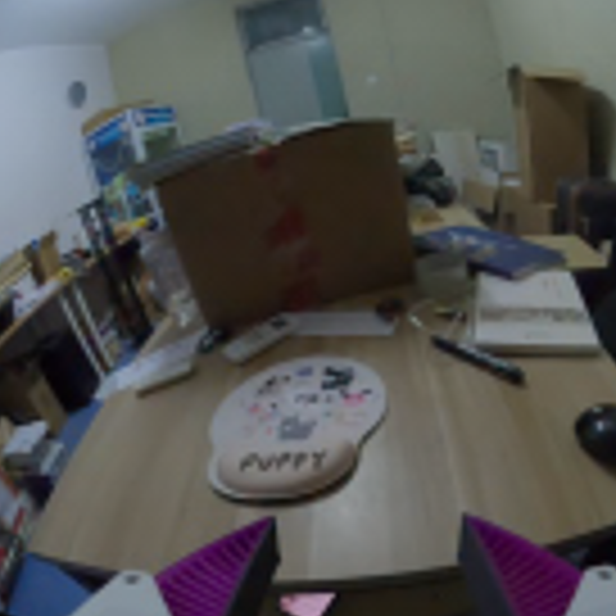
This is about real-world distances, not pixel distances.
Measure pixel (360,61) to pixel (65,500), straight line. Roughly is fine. 158in.
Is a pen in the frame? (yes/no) Yes.
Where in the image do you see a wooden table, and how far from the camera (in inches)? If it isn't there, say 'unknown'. (441,477), 13in
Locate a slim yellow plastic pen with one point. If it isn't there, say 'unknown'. unknown
